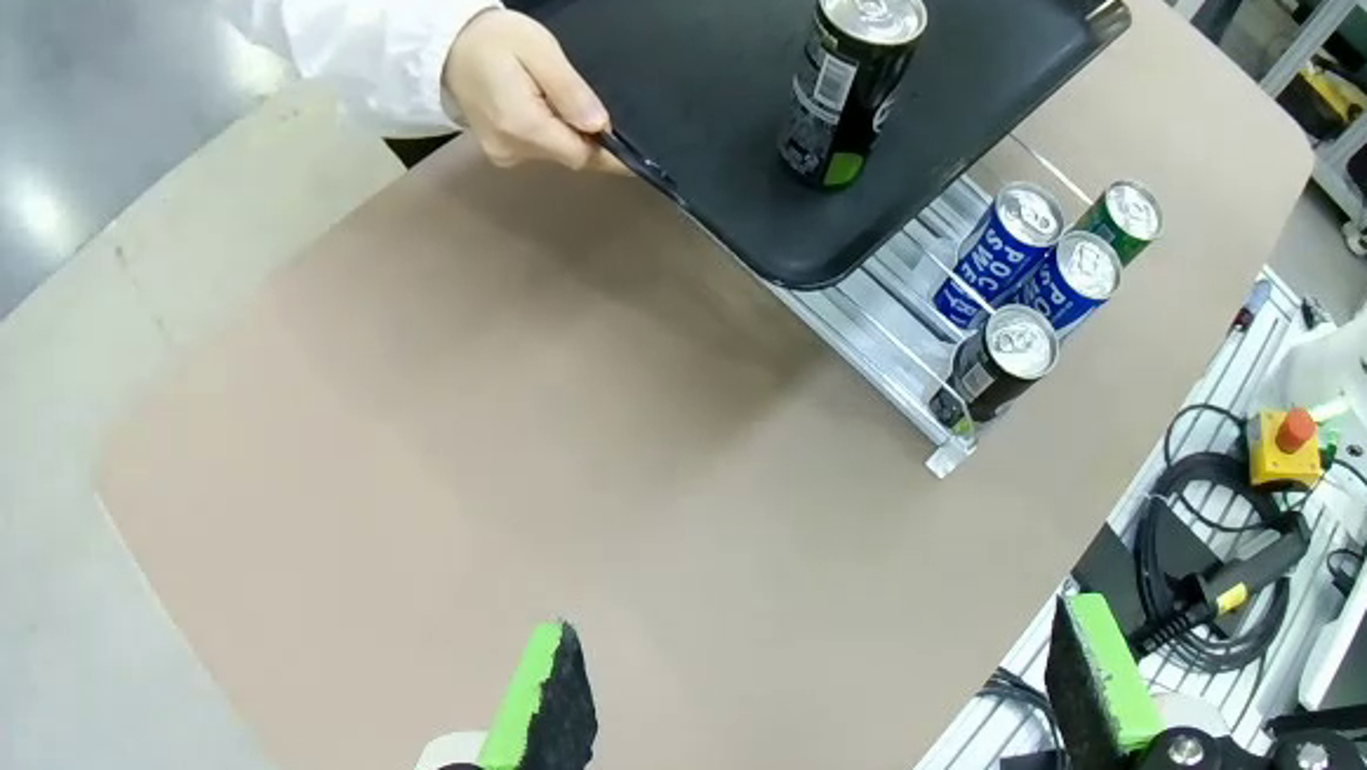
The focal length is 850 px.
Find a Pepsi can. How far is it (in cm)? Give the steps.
Position in the image: (1017, 229)
Endpoints: (972, 233), (1022, 277)
Span in the image = sqrt((1022 - 972)^2 + (277 - 233)^2) = 67 px
Actual span ≈ 4.6 cm
Distance = focal length * actual span / span in the image = 850 * 4.6 / 67 = 58.4 cm
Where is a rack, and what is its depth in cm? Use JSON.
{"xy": [881, 323], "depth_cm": 65.5}
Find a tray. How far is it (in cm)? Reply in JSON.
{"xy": [683, 5], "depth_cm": 54.3}
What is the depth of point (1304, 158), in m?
0.850
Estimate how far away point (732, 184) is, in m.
0.493
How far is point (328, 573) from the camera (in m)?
0.528
